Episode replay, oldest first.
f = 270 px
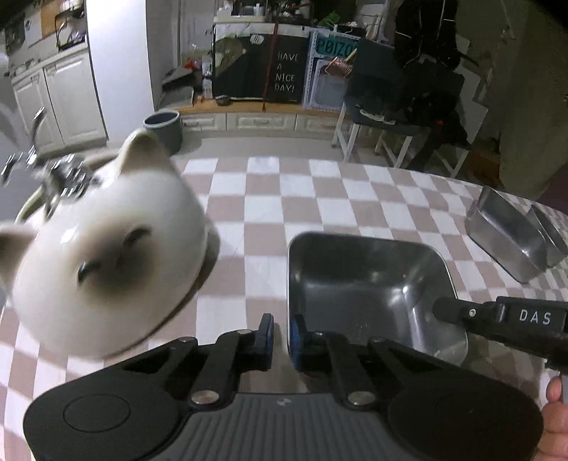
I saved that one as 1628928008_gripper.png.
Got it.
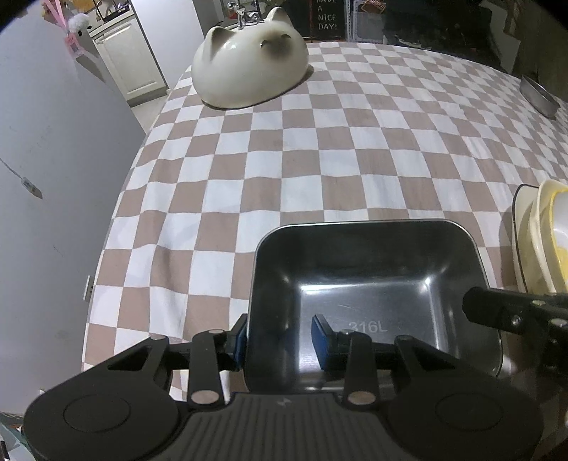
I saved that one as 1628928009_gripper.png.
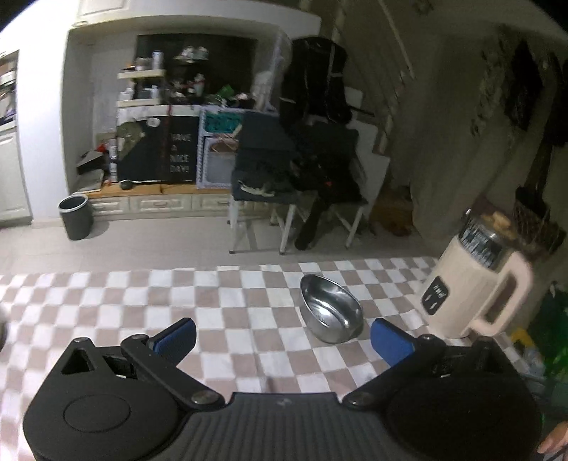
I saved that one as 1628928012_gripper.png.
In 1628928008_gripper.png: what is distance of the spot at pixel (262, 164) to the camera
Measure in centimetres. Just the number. 31.6
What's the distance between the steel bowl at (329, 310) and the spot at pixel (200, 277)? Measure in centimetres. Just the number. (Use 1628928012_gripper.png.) 21.6
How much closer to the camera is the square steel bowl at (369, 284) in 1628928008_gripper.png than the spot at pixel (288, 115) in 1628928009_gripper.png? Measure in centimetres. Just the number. 7.7
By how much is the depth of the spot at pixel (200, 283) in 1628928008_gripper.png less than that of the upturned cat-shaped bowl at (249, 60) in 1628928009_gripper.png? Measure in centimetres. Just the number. 4.3
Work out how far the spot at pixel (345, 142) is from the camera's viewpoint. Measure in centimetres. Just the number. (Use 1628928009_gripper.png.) 26.4
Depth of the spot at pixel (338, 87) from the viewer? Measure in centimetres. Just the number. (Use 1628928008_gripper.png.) 145.4
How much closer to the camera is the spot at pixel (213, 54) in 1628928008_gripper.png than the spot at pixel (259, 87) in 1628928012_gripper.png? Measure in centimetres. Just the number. 33.0
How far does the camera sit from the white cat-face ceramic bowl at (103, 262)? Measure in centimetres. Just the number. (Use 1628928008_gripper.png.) 12.1
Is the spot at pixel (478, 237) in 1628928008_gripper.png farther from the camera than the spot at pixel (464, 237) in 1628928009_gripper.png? Yep.
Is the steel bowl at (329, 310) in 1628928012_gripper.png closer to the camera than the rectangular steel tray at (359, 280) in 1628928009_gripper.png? Nope.
